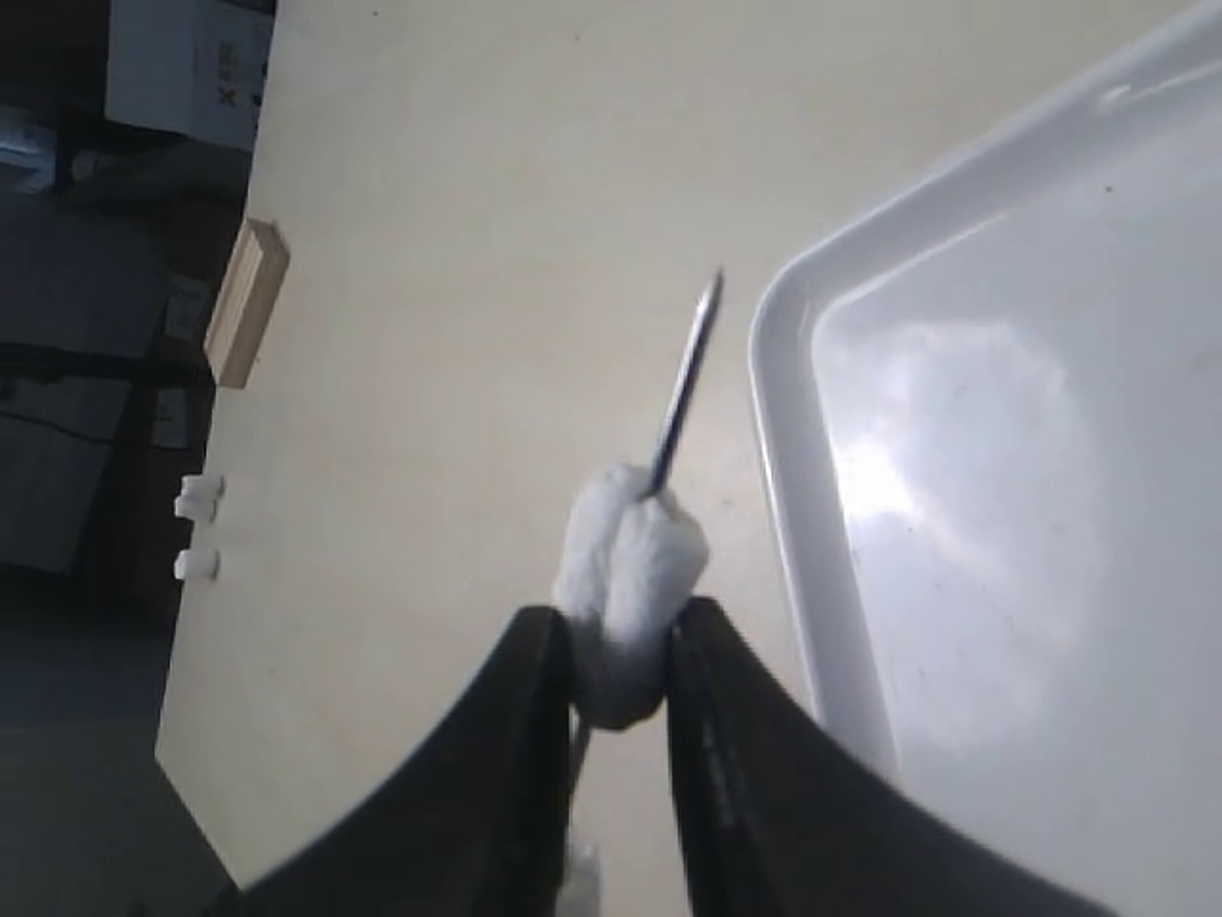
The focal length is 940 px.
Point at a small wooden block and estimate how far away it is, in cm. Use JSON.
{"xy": [256, 268], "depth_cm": 65.0}
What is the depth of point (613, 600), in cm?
11.3
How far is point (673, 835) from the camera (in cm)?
30.5
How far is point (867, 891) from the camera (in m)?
0.060
